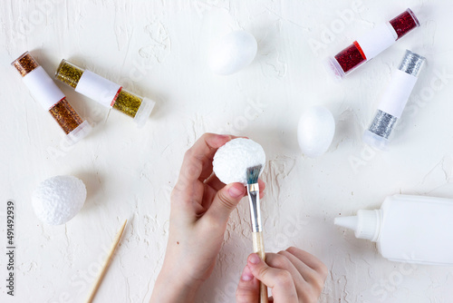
1. For this image, determine the depth of the glitter bottle located at column 105, row 92. (Unit: millimeters)
444mm
2. From this vantage point, how far off is the plastic jar cap located at column 144, row 112, in millimeters?
449mm
3. Let me know the depth of the silver glitter bottle located at column 394, row 101. (Unit: millimeters)
439mm
